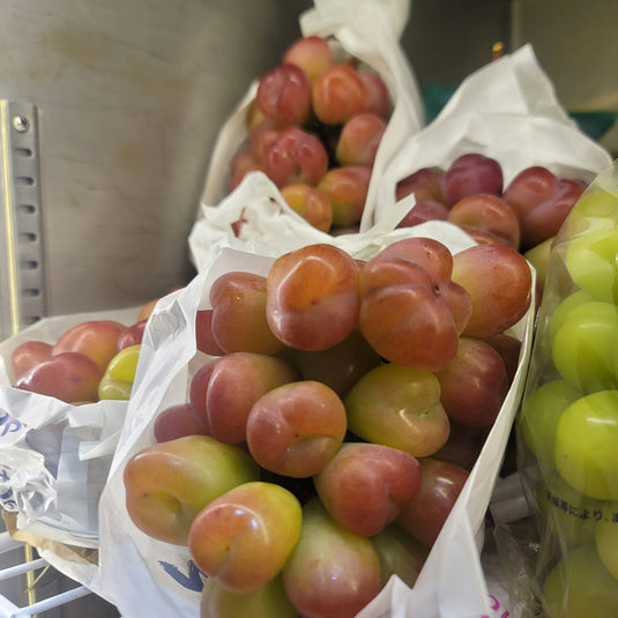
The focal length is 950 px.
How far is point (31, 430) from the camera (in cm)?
36.8
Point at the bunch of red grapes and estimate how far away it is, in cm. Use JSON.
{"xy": [317, 133], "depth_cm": 56.5}
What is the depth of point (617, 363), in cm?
29.3
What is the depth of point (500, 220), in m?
0.42
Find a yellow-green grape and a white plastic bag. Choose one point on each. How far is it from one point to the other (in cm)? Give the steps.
Yellow-green grape: pixel (119, 374), depth ~ 38.7 cm
White plastic bag: pixel (168, 385), depth ~ 32.8 cm
Difference across the image ~ 2.9 cm
Depth difference = 38.7 - 32.8 = 5.9 cm
Straight-line distance = sqrt(difference across the image**2 + depth difference**2) = sqrt(2.9**2 + 5.9**2) = 6.6 cm
